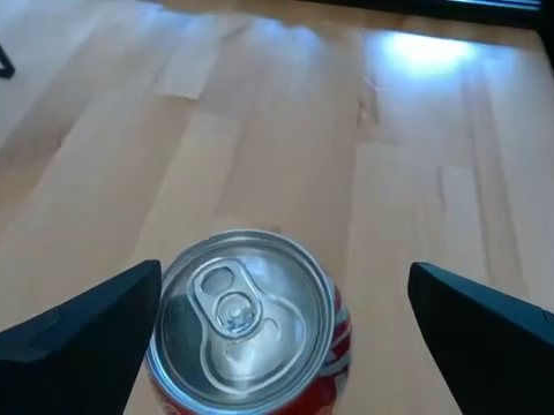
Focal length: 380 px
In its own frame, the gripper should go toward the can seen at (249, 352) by 10 millimeters to the left and 16 millimeters down.
